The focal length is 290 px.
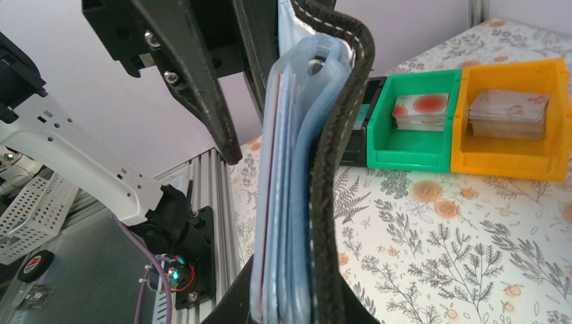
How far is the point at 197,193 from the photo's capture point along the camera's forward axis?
26.08 inches

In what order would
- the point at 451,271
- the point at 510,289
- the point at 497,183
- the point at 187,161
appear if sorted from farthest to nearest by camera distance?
the point at 187,161
the point at 497,183
the point at 451,271
the point at 510,289

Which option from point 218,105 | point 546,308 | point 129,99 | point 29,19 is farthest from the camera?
point 129,99

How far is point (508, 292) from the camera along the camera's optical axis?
30.9cm

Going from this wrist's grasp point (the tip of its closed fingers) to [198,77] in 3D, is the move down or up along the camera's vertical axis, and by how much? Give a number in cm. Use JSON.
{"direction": "up", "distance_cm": 6.2}

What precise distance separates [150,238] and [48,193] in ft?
1.992

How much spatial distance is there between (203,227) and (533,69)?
23.54 inches

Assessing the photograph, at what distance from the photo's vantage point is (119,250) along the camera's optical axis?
2.066 feet

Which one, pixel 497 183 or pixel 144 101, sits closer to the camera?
pixel 497 183

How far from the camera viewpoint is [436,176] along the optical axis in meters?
0.441

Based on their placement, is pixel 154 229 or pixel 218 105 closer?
pixel 218 105

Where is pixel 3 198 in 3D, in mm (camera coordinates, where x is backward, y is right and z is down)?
(-1138, -1124, 133)

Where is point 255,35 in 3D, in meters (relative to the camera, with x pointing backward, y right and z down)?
(-0.101, -0.011, -0.045)

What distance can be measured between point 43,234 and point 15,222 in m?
0.155

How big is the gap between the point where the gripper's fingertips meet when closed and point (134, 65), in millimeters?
131

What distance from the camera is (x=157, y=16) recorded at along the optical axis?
94 millimetres

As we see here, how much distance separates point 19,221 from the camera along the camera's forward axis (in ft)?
2.709

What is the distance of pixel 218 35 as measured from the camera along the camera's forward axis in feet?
0.468

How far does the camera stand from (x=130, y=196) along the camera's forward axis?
39.0cm

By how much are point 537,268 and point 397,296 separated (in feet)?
0.495

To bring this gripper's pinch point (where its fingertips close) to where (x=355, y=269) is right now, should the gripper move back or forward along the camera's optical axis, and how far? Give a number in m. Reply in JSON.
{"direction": "forward", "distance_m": 0.300}

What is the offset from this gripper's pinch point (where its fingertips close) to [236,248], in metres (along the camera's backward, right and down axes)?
(-0.413, -0.091, 0.113)

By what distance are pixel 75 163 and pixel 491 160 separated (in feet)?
1.705

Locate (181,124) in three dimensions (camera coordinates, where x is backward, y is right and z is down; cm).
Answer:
(-70.9, -26.0, -9.8)

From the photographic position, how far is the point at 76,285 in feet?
1.987

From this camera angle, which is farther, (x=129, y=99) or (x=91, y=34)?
(x=129, y=99)

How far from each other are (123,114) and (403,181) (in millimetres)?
610
